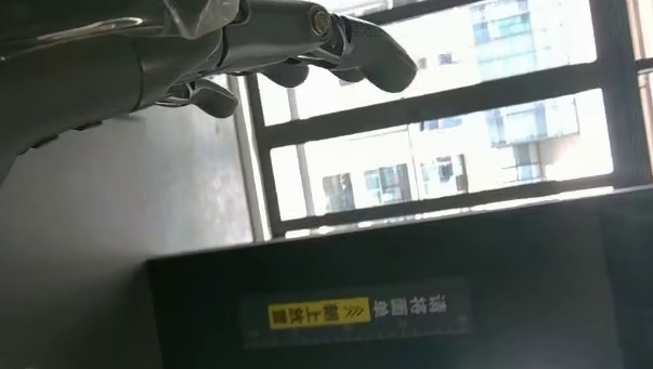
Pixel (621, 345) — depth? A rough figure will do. Approximately 14 inches.
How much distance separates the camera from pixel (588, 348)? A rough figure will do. It's roughly 14 inches from the lens.
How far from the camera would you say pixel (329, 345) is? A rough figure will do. About 15 inches from the camera.
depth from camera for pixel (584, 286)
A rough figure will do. The camera is 14 inches from pixel (584, 286).
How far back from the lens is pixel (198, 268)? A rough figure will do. It's roughly 16 inches from the lens.
